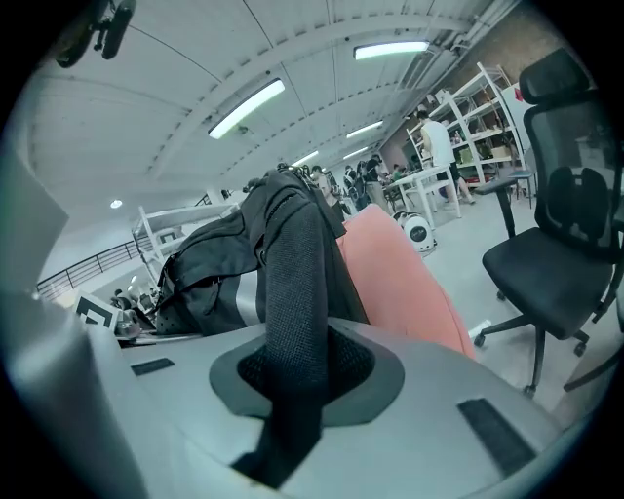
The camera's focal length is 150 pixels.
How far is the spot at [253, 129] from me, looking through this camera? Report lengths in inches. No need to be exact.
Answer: Approximately 88 inches.
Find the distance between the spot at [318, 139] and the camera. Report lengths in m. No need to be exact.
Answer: Approximately 3.84 metres.
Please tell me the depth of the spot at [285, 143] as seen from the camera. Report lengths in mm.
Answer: Approximately 3318 millimetres.
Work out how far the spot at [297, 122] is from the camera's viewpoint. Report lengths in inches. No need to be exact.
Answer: Approximately 103 inches.
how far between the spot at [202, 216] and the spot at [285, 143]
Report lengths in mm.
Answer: Approximately 2683 millimetres.
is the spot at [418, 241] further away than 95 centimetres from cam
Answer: Yes.
